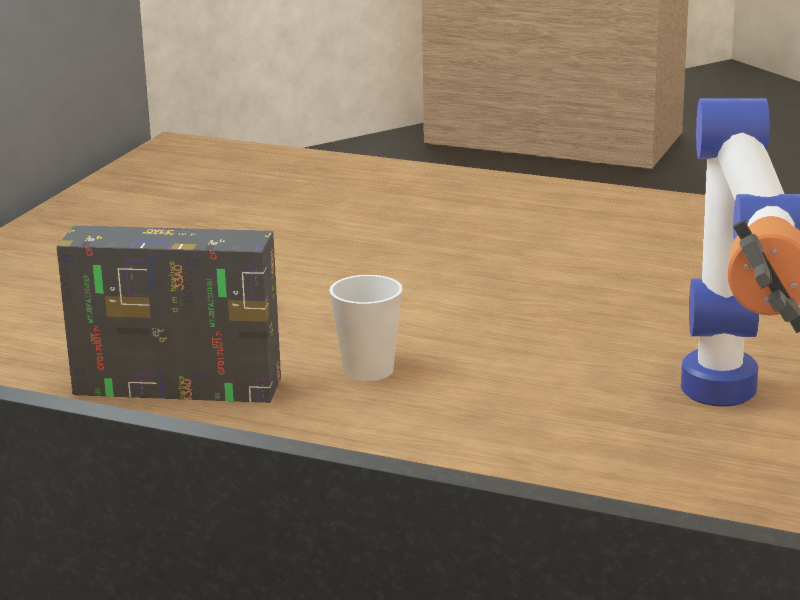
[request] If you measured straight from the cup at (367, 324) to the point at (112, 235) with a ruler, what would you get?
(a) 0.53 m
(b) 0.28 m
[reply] (b)
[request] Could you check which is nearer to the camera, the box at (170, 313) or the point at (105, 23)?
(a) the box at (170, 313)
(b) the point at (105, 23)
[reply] (a)
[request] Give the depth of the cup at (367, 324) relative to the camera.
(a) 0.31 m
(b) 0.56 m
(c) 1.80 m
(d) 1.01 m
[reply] (c)
